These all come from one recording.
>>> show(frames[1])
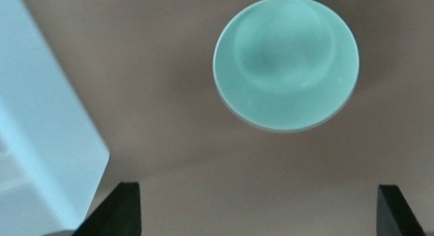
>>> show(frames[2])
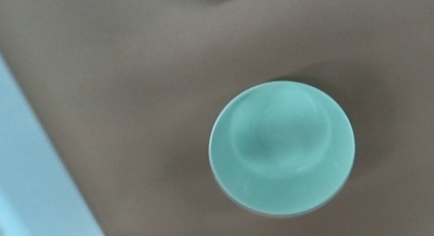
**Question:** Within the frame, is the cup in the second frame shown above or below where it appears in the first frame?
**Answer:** below

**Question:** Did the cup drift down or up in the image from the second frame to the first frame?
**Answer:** up

